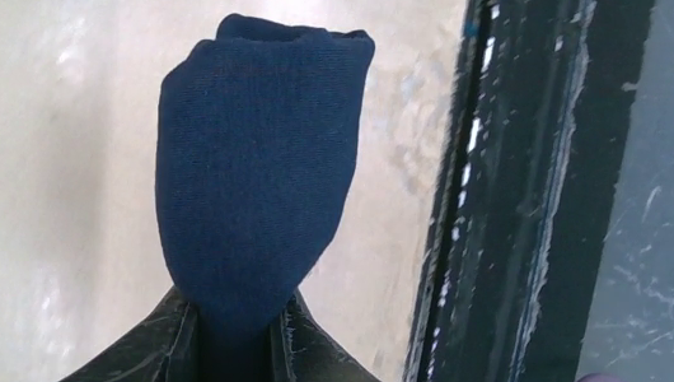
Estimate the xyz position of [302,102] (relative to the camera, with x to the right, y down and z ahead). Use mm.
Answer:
(-7, -18, 110)

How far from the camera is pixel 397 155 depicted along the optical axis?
0.309m

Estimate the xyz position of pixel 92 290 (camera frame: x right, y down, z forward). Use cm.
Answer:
(-11.6, 4.8, 24.9)

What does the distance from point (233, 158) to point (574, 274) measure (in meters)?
0.311

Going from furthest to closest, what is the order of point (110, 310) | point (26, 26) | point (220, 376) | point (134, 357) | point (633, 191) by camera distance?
point (633, 191), point (110, 310), point (26, 26), point (220, 376), point (134, 357)

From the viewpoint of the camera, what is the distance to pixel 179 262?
0.356ft

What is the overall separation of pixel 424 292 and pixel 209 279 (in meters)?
0.235

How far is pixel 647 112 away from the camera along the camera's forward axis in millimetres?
370

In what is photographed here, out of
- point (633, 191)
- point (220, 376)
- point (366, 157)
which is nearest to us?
point (220, 376)

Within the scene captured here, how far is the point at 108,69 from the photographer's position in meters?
0.240

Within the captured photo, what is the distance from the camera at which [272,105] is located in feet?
0.355

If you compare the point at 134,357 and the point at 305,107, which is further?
the point at 305,107

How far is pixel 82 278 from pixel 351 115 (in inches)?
7.37

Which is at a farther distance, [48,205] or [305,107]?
[48,205]

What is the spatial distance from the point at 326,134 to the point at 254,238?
2.6cm

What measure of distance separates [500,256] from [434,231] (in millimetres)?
47

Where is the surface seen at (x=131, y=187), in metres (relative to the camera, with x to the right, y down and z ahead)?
(-0.097, -0.001, 0.251)

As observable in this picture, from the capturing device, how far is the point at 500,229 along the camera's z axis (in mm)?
339

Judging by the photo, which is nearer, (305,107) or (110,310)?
(305,107)

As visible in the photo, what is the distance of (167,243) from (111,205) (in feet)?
0.509

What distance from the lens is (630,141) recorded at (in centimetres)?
36.7

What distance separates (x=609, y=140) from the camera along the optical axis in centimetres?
35.9

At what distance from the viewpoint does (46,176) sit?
234 mm
